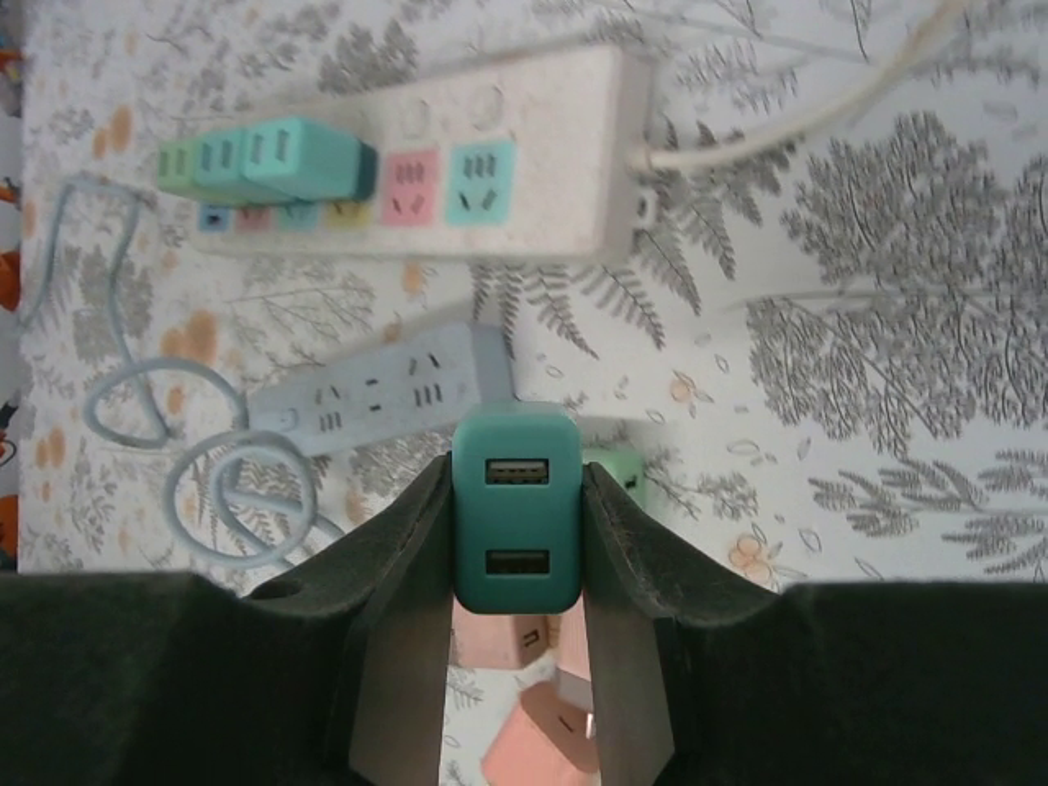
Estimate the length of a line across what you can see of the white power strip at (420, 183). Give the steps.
Actual size ≈ 7.8 cm
Endpoints: (419, 256), (423, 81)
Size in the image = √((423 − 419)² + (256 − 81)²) = 175 px
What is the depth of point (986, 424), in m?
0.193
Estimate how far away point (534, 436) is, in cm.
12.5
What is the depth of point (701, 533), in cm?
24.6
